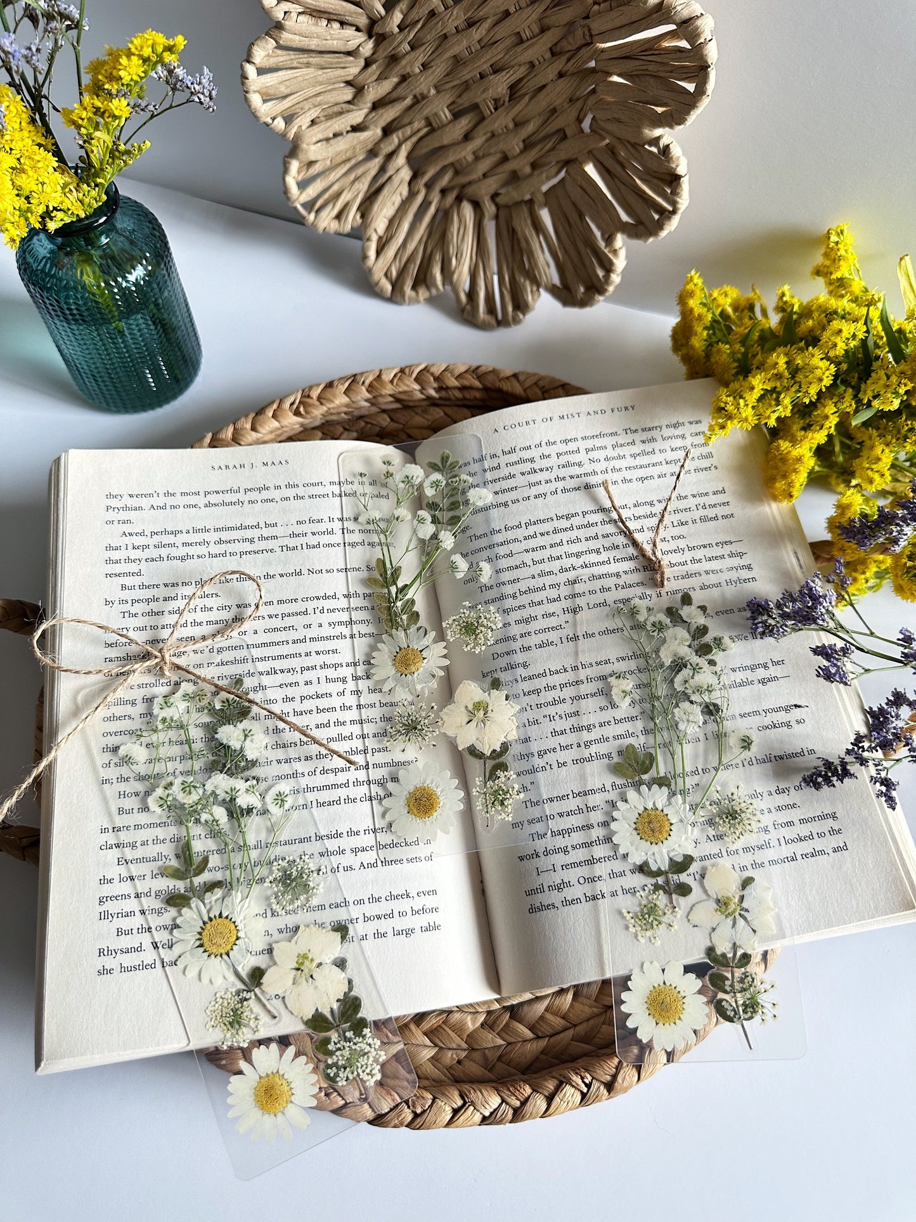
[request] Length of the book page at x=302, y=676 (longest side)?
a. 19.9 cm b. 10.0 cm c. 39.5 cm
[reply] a
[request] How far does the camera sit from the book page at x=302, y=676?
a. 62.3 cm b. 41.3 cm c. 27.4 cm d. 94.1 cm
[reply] b
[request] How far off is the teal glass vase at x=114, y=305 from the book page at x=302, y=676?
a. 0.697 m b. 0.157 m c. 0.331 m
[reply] b
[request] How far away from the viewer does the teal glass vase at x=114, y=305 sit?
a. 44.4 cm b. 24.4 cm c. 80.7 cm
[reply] a
